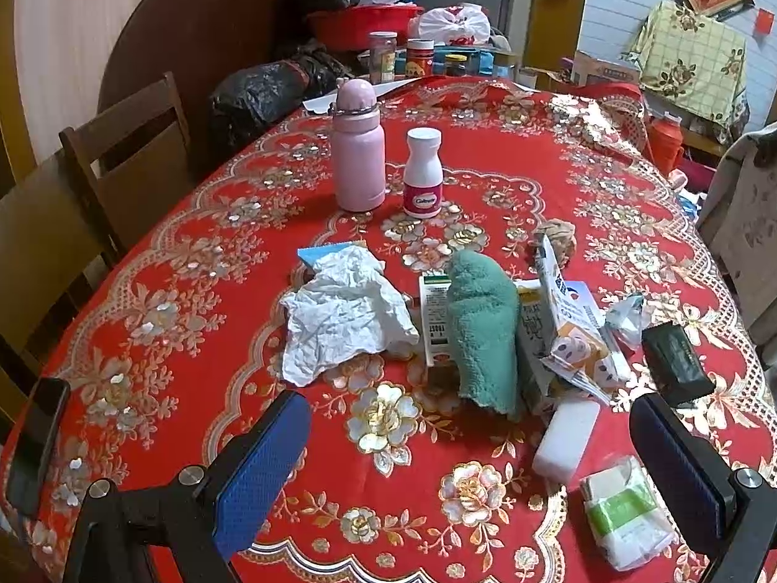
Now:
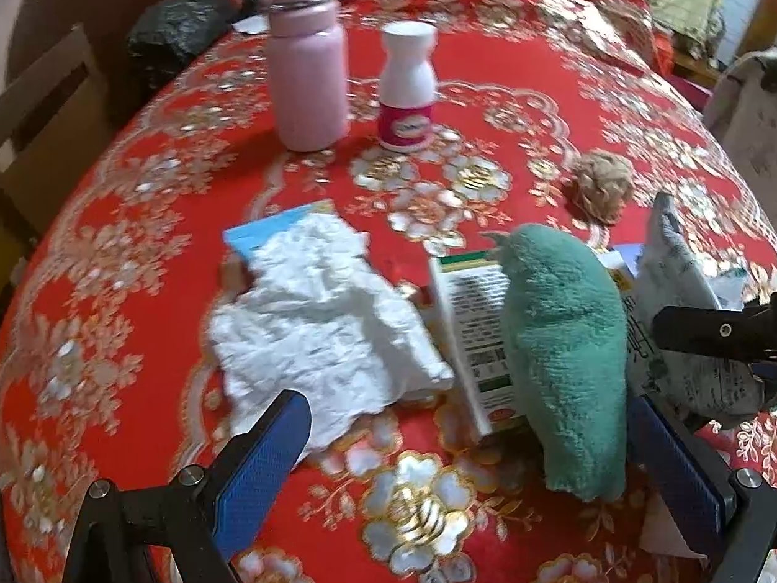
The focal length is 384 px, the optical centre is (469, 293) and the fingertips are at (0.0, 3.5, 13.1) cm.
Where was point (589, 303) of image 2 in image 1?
[488, 289]
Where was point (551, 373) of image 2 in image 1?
[461, 323]
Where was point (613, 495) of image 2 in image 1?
[502, 408]
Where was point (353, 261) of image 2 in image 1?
[372, 270]
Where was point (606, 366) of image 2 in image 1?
[498, 324]
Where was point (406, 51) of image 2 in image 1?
[423, 149]
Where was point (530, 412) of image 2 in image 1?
[454, 352]
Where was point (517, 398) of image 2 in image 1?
[449, 347]
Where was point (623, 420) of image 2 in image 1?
[509, 361]
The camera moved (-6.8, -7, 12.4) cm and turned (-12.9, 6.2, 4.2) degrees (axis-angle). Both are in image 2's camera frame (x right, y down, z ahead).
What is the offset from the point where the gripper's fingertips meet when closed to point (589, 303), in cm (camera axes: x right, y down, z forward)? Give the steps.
Match in image 1: (488, 289)
Lens distortion: small
Corrected for the turn = (488, 289) rotated by (12.9, -6.2, -4.2) degrees = (443, 201)
Shift in x = 443 - 589 = -146 px
Pixels from centre = 443 - 469 = -26 px
Depth = (focal length × move right - pixels from centre × move ahead) / shift = (384 × (-6.8) - (-26) × 12.4) / (-146) = (-2611.2 - (-322.4)) / (-146) = -2288.8 / (-146) = 15.7 cm
Right of the camera ≈ 5.1 cm
Down from the camera ≈ 0.4 cm
From the fingertips = (right, down, depth) - fingertips = (5.1, 0.4, 15.7) - (0.0, 3.5, 13.1) = (5.1, -3.1, 2.6) cm
Would the fingertips close on that exact spot? no
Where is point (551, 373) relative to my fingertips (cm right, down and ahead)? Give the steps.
Match in image 1: (461, 323)
Lens distortion: small
Corrected for the turn = (461, 323) rotated by (12.9, -6.2, -4.2) degrees = (418, 238)
Shift in y = 238 - 373 = -135 px
Pixels from centre = 238 - 293 = -55 px
Depth = (focal length × move down - pixels from centre × move ahead) / shift = (384 × (-7) - (-55) × 12.4) / (-135) = (-2688 - (-682)) / (-135) = -2006 / (-135) = 14.9 cm
Right of the camera ≈ 3.3 cm
Down from the camera ≈ 3.2 cm
From the fingertips = (right, down, depth) - fingertips = (3.3, 3.2, 14.9) - (0.0, 3.5, 13.1) = (3.3, -0.3, 1.8) cm
Would the fingertips close on that exact spot? no
